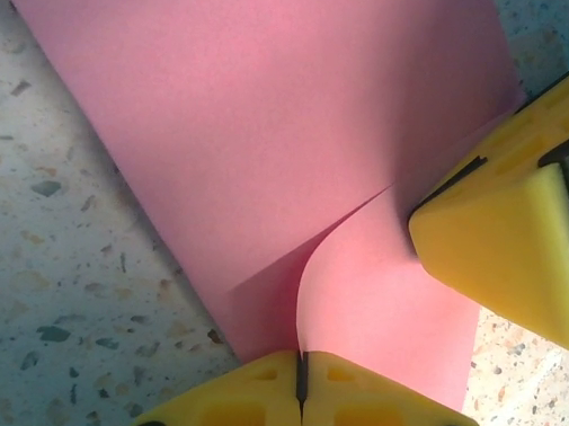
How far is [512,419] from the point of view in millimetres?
116

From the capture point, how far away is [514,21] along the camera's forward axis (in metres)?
0.110

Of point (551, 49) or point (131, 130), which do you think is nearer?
point (131, 130)

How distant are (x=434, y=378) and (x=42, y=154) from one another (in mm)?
98

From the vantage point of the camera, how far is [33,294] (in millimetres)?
79

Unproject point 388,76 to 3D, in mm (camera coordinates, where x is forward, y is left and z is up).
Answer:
(98, -23, 31)

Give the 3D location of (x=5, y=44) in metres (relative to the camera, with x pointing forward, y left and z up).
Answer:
(0.076, 0.048, 0.029)

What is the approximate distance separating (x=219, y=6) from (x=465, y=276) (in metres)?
0.073

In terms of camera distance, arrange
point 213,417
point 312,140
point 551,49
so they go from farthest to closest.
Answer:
point 551,49, point 312,140, point 213,417

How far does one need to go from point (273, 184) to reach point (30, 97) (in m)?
0.047

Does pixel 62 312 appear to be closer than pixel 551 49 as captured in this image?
Yes

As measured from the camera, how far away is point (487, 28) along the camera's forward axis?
0.350ft

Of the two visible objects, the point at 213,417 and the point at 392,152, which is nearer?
the point at 213,417

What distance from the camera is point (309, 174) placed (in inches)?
3.68

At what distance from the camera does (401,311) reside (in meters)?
0.102

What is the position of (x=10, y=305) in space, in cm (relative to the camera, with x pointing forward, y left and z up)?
(7.8, 4.8, -1.6)

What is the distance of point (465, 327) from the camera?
0.355 feet

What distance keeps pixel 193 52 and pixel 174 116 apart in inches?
0.51

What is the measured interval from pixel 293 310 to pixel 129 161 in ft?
0.147

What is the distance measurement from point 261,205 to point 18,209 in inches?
1.73

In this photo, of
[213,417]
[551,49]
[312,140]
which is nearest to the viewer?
[213,417]

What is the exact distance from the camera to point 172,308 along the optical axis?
0.087 meters

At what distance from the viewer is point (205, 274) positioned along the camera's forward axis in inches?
3.45
